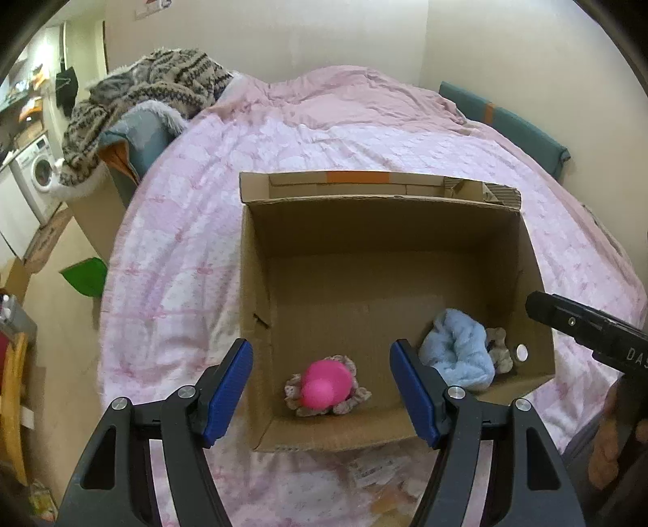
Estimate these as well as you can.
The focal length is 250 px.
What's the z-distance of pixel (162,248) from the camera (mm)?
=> 295 millimetres
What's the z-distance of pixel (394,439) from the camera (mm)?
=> 135 millimetres
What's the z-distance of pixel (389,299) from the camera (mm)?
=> 269 millimetres
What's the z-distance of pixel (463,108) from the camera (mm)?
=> 984 millimetres
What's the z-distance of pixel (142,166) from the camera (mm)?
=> 343 millimetres
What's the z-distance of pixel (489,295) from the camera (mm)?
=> 266 millimetres
